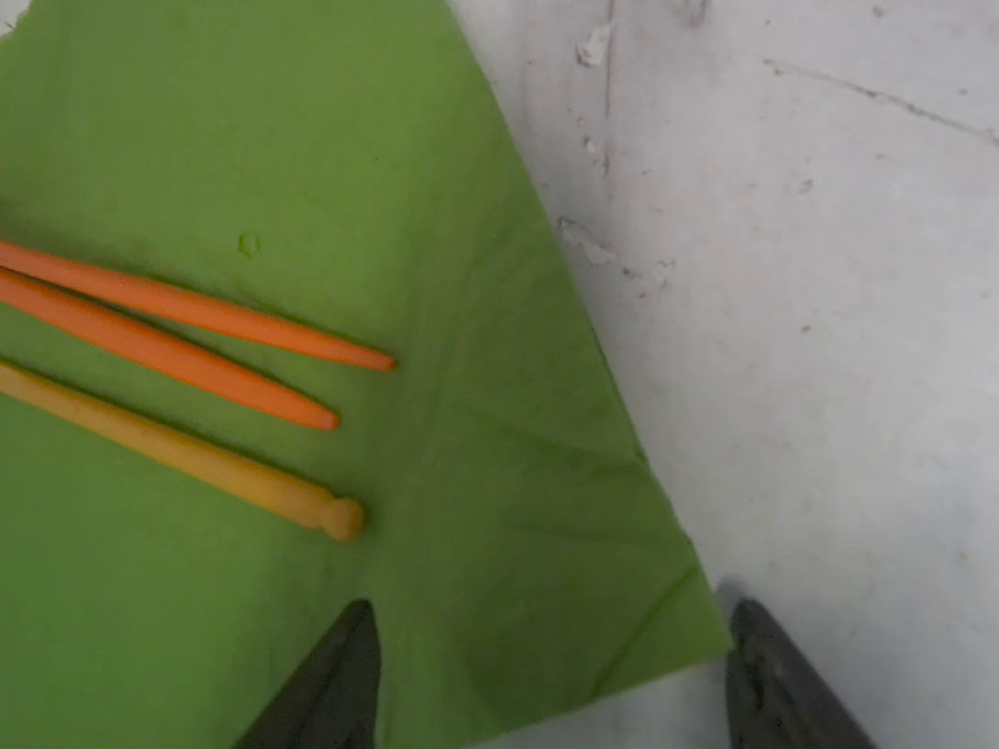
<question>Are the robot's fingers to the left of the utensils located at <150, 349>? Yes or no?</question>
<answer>no</answer>
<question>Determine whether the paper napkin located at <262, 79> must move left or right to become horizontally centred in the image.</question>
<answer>right</answer>
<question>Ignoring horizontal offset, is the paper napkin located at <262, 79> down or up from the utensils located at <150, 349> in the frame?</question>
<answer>up</answer>
